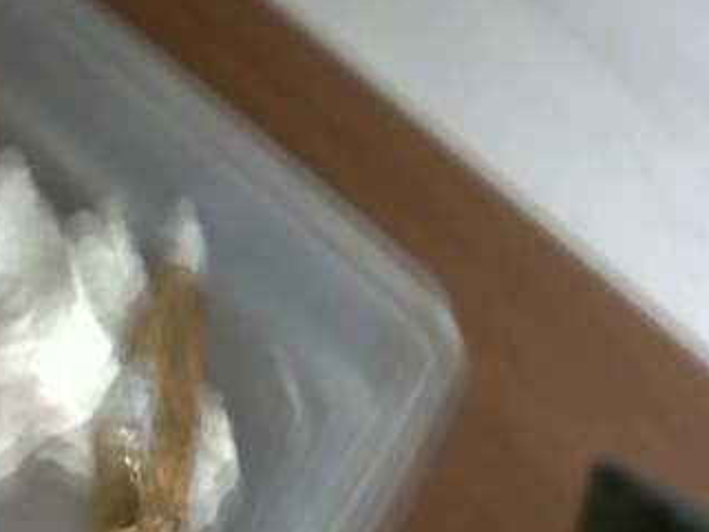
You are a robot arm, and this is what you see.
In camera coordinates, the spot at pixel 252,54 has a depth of 48.3 cm.
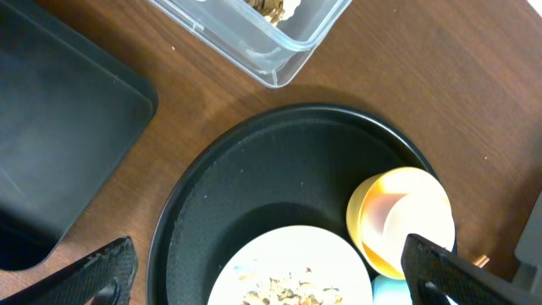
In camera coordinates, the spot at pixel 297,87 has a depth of 32.3 cm.
